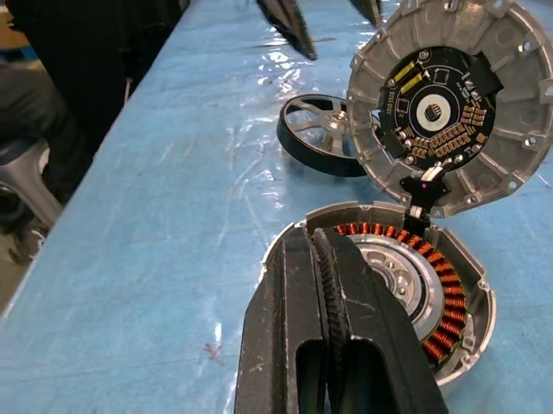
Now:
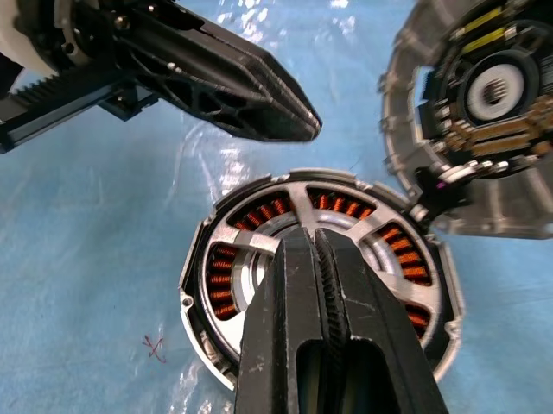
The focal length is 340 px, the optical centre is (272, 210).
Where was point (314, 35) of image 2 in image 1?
[343, 87]
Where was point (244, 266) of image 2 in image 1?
hidden
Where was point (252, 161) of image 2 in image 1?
[290, 201]
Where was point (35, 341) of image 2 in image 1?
[124, 347]
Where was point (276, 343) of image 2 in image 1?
on the gripper
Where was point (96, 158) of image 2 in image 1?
[163, 203]
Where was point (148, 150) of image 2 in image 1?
[204, 195]
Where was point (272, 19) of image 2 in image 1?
[304, 79]
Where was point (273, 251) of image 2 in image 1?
hidden
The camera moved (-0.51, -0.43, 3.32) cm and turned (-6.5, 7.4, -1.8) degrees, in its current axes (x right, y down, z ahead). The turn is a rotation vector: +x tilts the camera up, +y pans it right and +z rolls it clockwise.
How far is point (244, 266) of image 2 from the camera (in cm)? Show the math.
Same point in image 1: hidden, so can't triangulate
Estimated depth ~ 12.2 cm
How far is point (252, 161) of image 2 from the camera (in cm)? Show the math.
Same point in image 1: (290, 201)
Lens distortion: small
Corrected for the turn = (290, 201) rotated by (6.5, -7.4, 1.8) degrees = (247, 162)
Parallax in x = 247 - 252 = -5 px, too small to triangulate
Estimated depth ~ 19.8 cm
